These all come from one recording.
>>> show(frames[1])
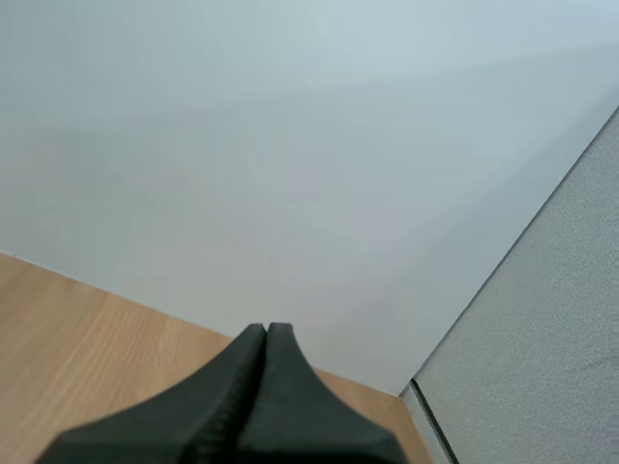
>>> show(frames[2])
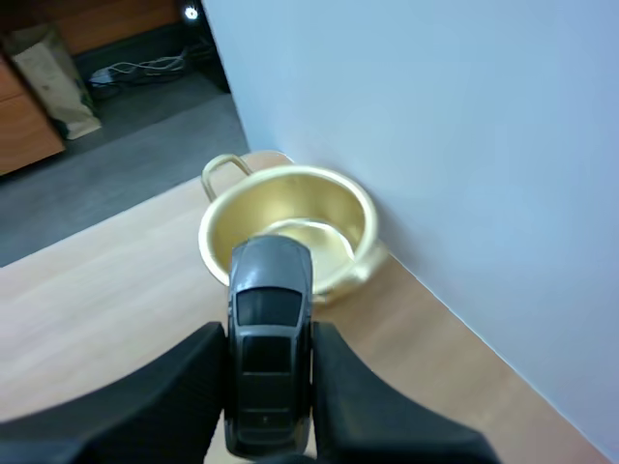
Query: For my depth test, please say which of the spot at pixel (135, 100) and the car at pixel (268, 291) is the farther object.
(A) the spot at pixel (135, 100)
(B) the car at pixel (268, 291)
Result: (A)
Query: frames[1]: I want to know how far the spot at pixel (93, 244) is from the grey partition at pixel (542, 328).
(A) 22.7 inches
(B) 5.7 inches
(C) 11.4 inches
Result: (A)
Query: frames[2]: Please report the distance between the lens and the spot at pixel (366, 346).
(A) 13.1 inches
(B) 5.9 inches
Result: (A)
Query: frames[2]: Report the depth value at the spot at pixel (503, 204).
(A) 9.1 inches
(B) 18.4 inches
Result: (A)
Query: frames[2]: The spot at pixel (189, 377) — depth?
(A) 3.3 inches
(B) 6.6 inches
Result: (A)
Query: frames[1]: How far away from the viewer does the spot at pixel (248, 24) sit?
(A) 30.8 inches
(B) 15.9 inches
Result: (B)
